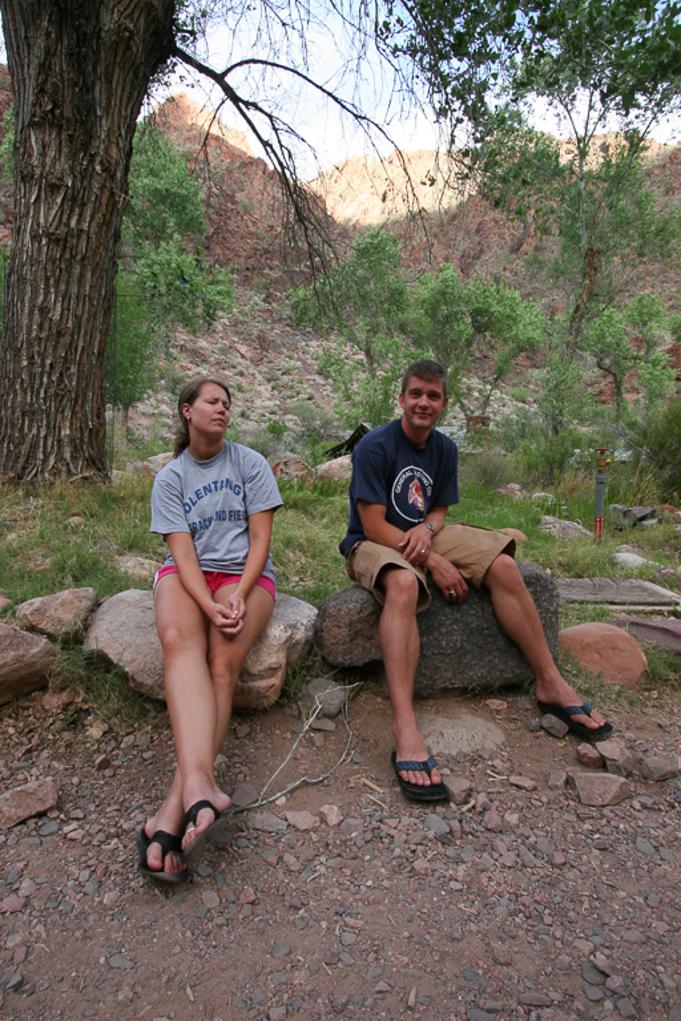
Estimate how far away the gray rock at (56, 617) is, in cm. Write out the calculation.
Edge pixels: (15, 617), (96, 596)
Real span: about 35.1 cm
Span in the image = sqrt((96 - 15)^2 + (617 - 596)^2) = 84 px
Focal length: about 640 px
Depth = focal length * real span / span in the image = 640 * 35.1 / 84 = 267.4 cm
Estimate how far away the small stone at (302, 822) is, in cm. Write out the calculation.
Edge pixels: (285, 819), (320, 819)
Real span: about 10.9 cm
Span in the image = 320 - 285 = 35 px
Depth = focal length * real span / span in the image = 640 * 10.9 / 35 = 199.3 cm
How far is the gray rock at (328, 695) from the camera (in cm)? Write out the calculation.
Edge pixels: (304, 697), (346, 697)
Real span: about 17.3 cm
Span in the image = 346 - 304 = 42 px
Depth = focal length * real span / span in the image = 640 * 17.3 / 42 = 263.6 cm
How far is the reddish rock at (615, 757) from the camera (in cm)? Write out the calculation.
Edge pixels: (608, 739), (626, 777)
Real span: about 15.3 cm
Span in the image = sqrt((626 - 608)^2 + (777 - 739)^2) = 42 px
Depth = focal length * real span / span in the image = 640 * 15.3 / 42 = 233.1 cm
